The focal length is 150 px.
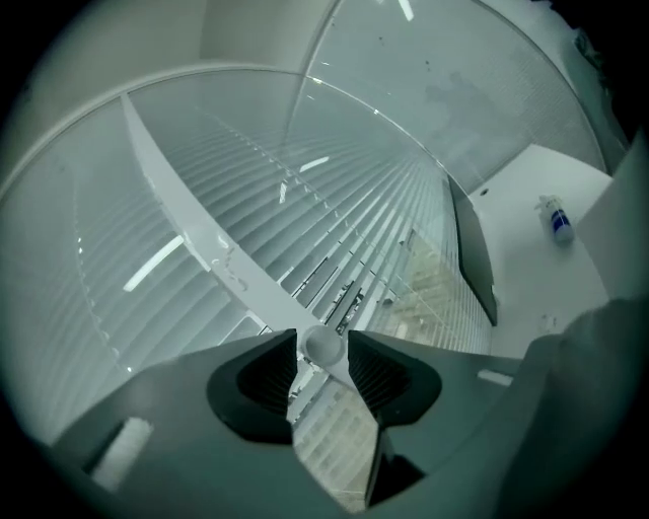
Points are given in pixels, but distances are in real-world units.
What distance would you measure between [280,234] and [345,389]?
182 millimetres

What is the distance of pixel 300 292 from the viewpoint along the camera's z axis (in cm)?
16.2

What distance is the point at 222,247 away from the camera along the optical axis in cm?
12.4

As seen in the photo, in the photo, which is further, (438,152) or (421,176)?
(438,152)

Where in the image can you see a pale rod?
(326, 345)

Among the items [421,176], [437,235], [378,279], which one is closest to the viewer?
[378,279]

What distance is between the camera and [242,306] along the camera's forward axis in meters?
0.12

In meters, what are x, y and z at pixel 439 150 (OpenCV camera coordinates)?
(0.730, -0.676, 0.718)

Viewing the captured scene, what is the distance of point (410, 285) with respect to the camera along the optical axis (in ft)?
0.74

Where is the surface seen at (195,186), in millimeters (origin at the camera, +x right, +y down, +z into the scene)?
(-177, -98, 162)

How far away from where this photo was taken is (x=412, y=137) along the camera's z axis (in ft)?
2.51

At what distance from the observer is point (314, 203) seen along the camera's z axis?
23.0 cm

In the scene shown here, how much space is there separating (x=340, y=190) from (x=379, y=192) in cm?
11.1

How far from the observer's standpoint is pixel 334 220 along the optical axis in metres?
0.23

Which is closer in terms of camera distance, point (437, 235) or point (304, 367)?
point (304, 367)

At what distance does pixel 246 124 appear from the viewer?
261 millimetres

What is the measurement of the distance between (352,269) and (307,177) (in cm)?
17.5

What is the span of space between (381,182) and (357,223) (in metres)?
0.18
